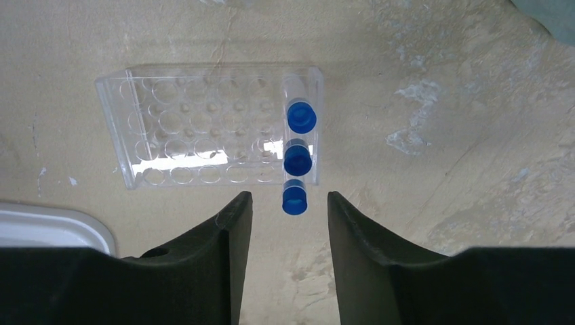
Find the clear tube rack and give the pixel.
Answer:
(196, 128)

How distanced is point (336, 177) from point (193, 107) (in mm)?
124

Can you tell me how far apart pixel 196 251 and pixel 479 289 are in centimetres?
6.3

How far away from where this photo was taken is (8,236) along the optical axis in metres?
0.243

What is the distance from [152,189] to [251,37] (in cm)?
14.5

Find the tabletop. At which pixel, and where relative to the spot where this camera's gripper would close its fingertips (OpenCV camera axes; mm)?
(440, 81), offset (109, -78, 63)

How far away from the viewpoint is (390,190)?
25.4 cm

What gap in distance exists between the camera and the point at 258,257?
0.283 m

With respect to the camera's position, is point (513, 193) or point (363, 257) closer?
point (363, 257)

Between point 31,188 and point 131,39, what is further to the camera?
point 31,188

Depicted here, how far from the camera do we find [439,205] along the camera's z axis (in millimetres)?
265

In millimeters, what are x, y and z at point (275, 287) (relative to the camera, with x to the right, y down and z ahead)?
(-18, 124, 303)

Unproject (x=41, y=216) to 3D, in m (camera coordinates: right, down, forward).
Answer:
(-0.207, 0.040, 0.239)

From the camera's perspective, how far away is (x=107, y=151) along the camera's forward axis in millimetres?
224

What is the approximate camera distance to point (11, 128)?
0.212 metres

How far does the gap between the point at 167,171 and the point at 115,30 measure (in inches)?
4.09

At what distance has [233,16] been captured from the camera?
0.186 meters

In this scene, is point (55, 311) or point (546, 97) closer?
point (55, 311)

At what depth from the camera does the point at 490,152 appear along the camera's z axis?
24.2 cm
